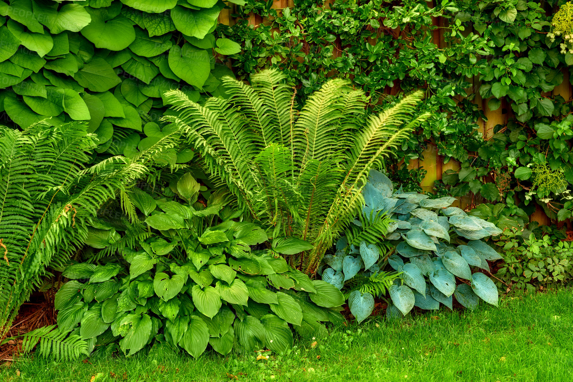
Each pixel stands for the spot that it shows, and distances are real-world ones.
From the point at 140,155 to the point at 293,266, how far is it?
45.9 inches

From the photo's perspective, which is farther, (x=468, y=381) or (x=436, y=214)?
(x=436, y=214)

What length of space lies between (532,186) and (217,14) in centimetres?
291

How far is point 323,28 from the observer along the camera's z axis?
3.47 meters

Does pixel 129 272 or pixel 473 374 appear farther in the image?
pixel 129 272

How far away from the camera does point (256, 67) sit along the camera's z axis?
3496mm

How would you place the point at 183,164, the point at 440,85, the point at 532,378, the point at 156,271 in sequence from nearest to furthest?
the point at 532,378 < the point at 156,271 < the point at 183,164 < the point at 440,85

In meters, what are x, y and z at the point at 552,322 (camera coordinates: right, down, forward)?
(1.53, 0.76, 2.65)

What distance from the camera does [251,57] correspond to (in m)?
3.43

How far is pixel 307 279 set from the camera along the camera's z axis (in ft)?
8.99

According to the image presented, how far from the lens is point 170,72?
3.05 m

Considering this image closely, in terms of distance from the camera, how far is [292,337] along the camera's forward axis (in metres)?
2.49

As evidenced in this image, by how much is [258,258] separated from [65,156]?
1.20 meters

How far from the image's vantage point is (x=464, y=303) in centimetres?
295

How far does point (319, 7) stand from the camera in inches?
141

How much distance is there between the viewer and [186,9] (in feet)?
9.85

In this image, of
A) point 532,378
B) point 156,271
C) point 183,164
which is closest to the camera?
point 532,378

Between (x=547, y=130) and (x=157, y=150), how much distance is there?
308 centimetres

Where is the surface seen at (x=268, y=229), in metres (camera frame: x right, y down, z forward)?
(-0.11, 0.25, 2.95)

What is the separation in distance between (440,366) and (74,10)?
2769mm

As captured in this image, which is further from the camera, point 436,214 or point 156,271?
point 436,214

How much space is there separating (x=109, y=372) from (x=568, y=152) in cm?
375

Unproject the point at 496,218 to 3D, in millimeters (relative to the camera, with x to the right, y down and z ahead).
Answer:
(1640, 217, 3611)
